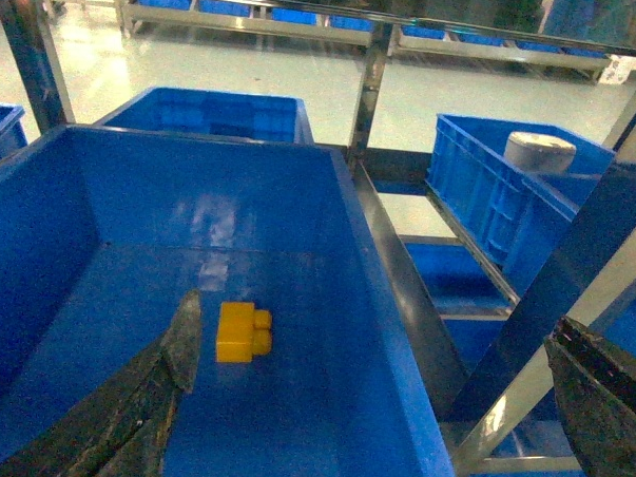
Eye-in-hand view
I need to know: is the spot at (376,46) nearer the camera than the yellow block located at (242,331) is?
Nope
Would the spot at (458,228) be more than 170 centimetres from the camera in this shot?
Nope
